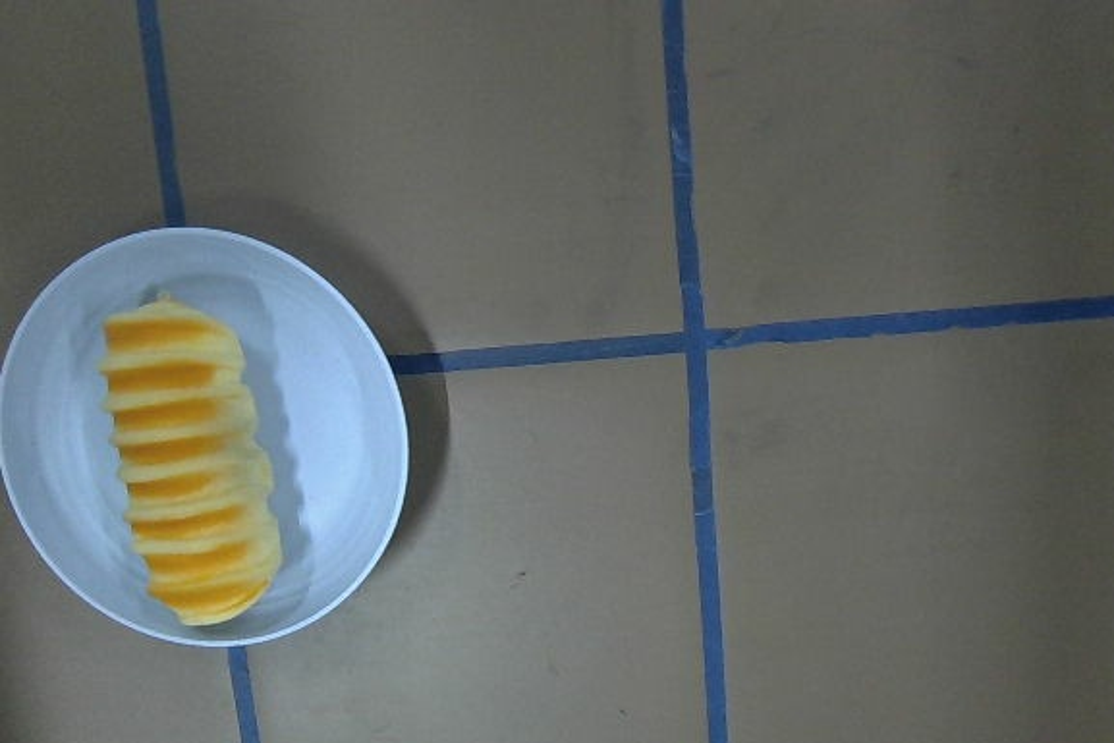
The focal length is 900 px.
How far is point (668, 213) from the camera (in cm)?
42.1
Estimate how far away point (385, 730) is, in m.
0.472
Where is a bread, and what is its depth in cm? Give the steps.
Position in the image: (195, 471)
Endpoints: (162, 296), (222, 621)
Apparent size = sqrt((222 - 162)^2 + (621 - 296)^2) = 330 px
Real size: about 15.4 cm
Depth = focal length * real size / apparent size = 900 * 15.4 / 330 = 42.0 cm
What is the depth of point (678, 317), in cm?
42.9
